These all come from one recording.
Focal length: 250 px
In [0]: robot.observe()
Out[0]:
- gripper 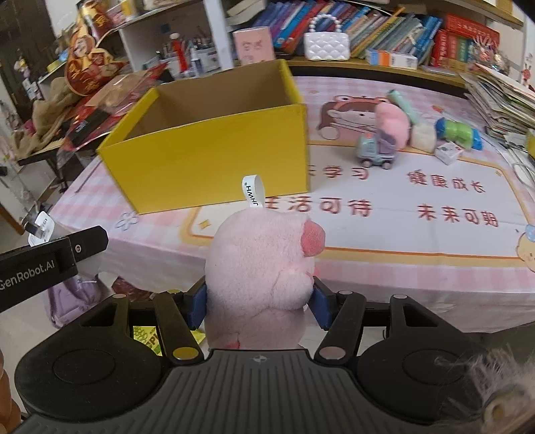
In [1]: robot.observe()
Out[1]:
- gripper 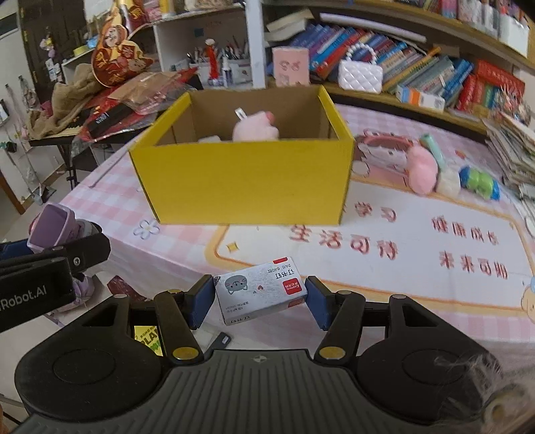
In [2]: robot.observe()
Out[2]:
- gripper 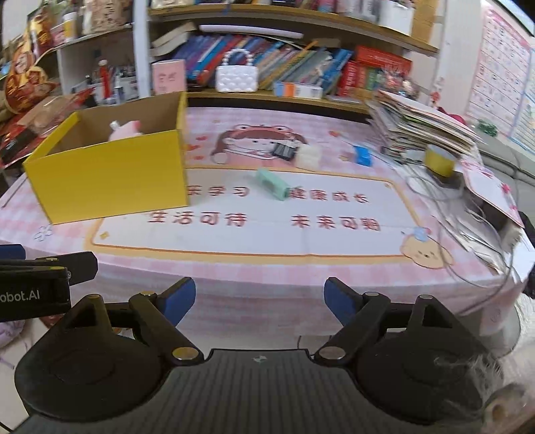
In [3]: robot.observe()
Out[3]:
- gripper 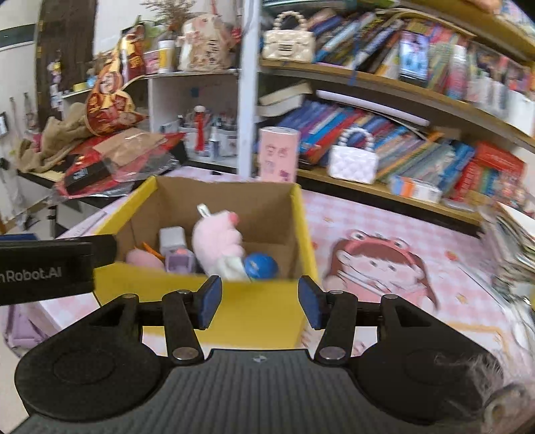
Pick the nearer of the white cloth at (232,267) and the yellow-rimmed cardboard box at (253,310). the yellow-rimmed cardboard box
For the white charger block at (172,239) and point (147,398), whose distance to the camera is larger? the white charger block at (172,239)
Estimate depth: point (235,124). 87.2 centimetres
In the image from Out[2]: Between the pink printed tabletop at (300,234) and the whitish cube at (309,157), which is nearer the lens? the pink printed tabletop
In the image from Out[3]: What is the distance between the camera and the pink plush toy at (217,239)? 34.1 centimetres
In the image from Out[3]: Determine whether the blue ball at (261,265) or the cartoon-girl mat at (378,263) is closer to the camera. the blue ball
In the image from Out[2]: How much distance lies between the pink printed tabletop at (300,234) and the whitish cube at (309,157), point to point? 17.8 centimetres
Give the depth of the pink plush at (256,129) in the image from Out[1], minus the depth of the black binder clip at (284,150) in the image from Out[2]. -10.8 centimetres
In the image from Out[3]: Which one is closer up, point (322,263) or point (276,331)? point (276,331)
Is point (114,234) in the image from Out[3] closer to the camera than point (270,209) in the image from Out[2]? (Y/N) Y
